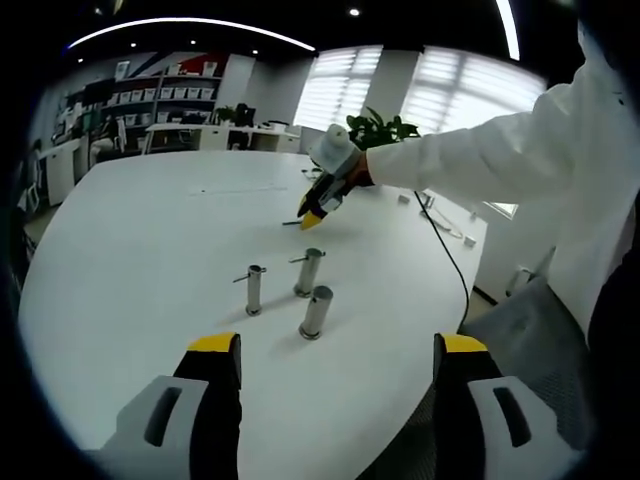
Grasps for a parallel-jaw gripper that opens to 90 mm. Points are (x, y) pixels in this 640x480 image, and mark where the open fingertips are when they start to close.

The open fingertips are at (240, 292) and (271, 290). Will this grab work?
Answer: Yes

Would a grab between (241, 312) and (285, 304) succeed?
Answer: No

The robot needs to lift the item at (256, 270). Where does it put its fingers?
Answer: [[238, 274], [268, 309]]

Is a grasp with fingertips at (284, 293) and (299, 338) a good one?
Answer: No

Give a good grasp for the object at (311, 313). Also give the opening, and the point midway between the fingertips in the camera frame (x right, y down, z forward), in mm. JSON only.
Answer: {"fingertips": [[297, 305], [335, 319]], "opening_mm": 42, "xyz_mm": [-19, 70, 209]}

